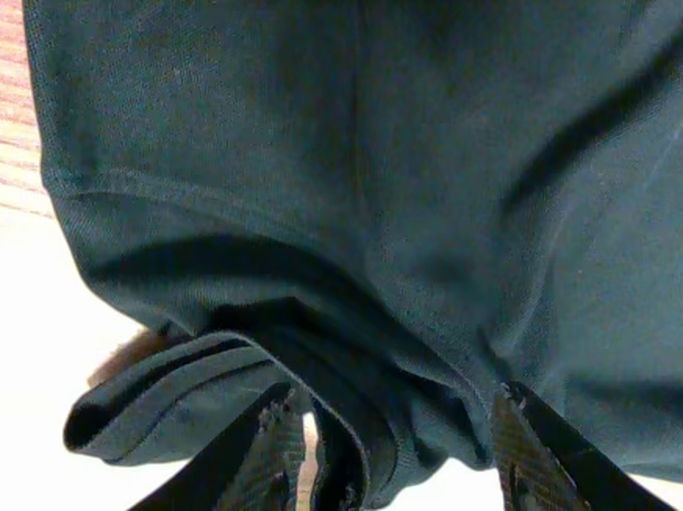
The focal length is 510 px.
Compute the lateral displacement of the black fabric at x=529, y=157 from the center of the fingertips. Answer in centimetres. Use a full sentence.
Compared with the fingertips, the black fabric at x=529, y=157 sits off to the side by 4.3 centimetres right.
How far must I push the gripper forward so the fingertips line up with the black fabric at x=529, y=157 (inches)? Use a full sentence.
The approach-axis offset between the TCP and the black fabric at x=529, y=157 is 3.5 inches.
